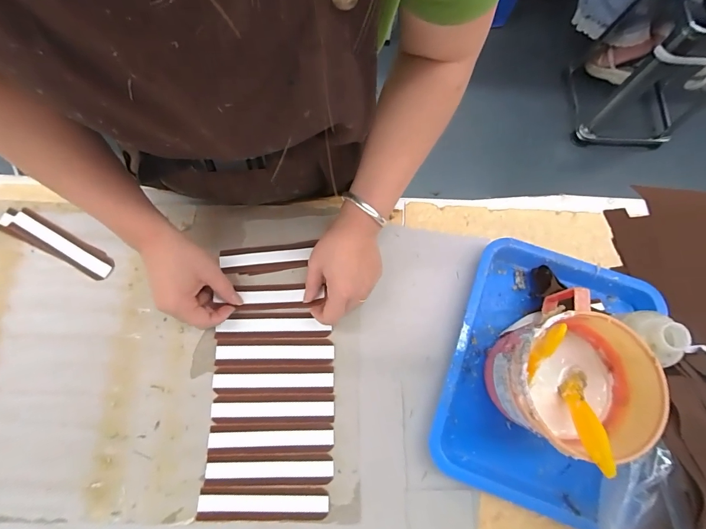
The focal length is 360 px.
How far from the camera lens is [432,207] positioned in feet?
1.571

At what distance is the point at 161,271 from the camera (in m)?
0.370

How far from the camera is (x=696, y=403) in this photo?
363 millimetres

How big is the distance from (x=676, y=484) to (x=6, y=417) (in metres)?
0.703

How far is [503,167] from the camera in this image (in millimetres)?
1629

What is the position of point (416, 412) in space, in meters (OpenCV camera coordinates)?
(0.074, 0.172, 0.412)

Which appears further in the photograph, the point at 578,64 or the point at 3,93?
the point at 578,64

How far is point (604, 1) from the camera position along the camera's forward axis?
1200mm

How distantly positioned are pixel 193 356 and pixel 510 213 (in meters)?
0.444

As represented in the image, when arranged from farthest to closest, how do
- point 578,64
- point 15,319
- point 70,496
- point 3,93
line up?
point 578,64, point 15,319, point 70,496, point 3,93

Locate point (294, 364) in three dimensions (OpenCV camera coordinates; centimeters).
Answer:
(-7.1, 12.2, 43.2)

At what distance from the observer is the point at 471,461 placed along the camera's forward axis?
0.394 metres

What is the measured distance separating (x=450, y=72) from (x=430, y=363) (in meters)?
0.308

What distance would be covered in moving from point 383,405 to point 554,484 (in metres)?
0.203

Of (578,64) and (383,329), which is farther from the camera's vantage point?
(578,64)

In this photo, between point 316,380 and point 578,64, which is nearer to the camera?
point 316,380

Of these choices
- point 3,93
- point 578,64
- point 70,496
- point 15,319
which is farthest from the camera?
point 578,64

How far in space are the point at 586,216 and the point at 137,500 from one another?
0.640 meters

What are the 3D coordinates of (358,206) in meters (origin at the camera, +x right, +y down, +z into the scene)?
(0.005, -0.061, 0.373)

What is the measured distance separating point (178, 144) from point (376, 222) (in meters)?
0.199

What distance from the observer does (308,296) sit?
0.427 metres

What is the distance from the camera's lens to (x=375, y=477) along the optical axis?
396 mm

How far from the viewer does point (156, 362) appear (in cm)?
42.3
